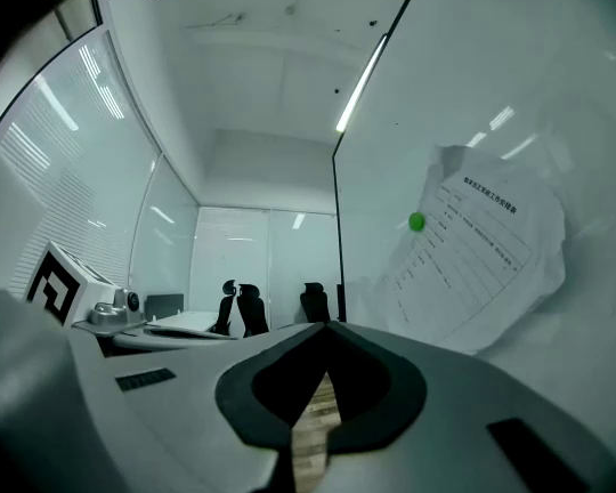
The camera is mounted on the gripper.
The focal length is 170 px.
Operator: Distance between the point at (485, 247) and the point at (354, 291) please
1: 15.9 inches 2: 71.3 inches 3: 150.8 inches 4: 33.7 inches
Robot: 1
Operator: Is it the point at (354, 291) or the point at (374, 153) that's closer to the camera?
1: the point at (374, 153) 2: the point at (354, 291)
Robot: 1
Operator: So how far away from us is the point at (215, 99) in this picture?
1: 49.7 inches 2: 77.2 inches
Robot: 2
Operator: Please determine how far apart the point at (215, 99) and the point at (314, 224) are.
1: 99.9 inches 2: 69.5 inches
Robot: 1
